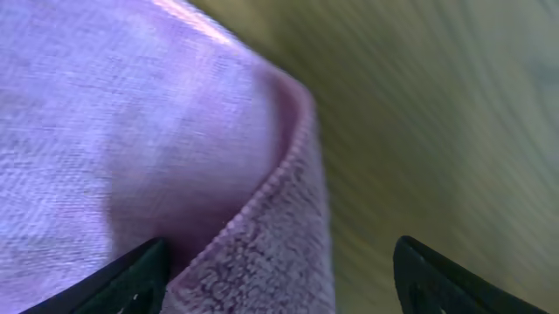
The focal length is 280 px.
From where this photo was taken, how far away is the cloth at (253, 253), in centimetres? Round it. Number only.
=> 10
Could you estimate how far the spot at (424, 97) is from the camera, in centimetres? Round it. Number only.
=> 15
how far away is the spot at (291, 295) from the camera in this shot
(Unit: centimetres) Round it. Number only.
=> 11
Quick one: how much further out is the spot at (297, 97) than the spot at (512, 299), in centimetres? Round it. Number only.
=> 6
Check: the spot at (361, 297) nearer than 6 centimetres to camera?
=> no
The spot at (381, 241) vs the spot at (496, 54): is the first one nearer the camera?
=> yes
